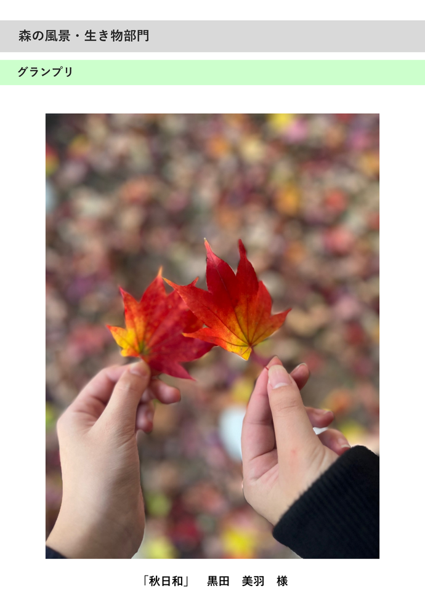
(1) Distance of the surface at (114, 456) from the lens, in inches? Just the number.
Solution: 16
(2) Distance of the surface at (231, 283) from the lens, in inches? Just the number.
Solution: 14
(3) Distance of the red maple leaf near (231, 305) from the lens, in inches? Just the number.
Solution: 14
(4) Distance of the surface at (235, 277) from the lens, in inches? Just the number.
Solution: 14
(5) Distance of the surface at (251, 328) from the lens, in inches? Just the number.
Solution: 15
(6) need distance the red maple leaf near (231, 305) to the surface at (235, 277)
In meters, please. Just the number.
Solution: 0.02
